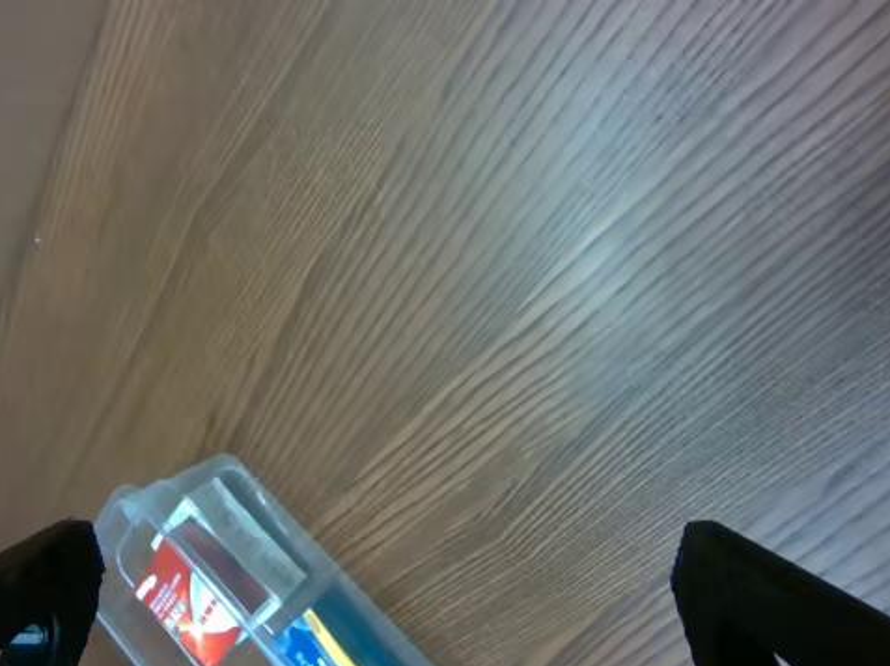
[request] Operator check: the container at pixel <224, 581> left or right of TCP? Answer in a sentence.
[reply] I'd say left.
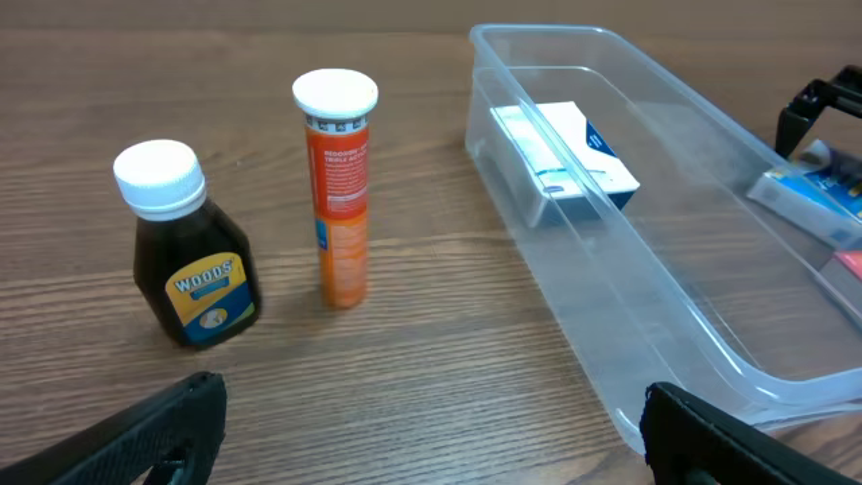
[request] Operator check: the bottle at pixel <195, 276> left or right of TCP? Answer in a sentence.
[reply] I'd say left.
